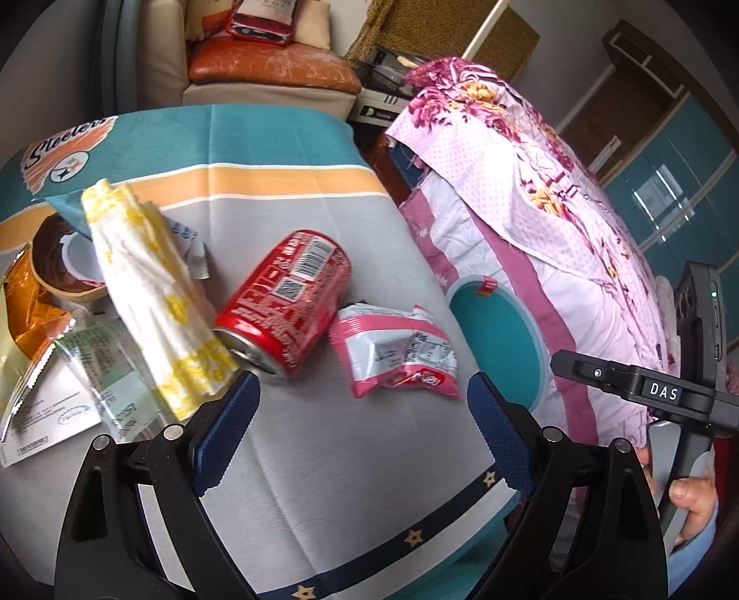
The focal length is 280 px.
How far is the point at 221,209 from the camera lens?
0.223 meters

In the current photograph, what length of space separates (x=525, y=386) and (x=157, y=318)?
1.621 feet

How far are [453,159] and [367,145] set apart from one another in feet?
2.792

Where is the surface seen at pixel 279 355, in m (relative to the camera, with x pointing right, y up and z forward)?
(-0.041, -0.028, 0.136)

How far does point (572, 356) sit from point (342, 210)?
248 mm

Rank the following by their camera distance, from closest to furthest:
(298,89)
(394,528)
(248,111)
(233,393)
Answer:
(233,393) → (394,528) → (248,111) → (298,89)

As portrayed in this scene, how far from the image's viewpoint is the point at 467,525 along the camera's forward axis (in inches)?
6.65

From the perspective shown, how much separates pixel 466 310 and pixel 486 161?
306 millimetres

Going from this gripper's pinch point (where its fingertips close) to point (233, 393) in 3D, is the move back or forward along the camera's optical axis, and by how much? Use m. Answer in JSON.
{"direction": "back", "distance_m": 0.041}

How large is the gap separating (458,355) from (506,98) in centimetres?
78.3

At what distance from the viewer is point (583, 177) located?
2.652 feet

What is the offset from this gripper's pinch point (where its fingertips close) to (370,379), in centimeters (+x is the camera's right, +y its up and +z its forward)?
(0.6, -1.5, 4.1)

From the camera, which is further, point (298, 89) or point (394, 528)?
point (298, 89)

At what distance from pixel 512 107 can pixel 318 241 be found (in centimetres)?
82.6

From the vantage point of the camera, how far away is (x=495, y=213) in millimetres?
494

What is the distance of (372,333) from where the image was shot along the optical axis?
0.186m

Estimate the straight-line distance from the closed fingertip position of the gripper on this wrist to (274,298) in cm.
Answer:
6.3

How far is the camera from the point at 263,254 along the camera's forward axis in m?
0.222

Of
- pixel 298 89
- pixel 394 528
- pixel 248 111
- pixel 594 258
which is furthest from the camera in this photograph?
pixel 298 89

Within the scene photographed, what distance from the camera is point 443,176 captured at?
58.2 centimetres

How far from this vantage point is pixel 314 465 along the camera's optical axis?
160 millimetres

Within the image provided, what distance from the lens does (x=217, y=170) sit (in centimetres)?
24.1

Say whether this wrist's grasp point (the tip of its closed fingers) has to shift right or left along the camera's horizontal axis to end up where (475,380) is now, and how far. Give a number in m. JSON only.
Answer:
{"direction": "right", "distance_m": 0.047}

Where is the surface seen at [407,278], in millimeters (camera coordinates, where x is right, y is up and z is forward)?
(44, 21, 271)

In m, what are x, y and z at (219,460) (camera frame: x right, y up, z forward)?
(-0.044, -0.050, 0.070)

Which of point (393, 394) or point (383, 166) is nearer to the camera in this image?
point (393, 394)
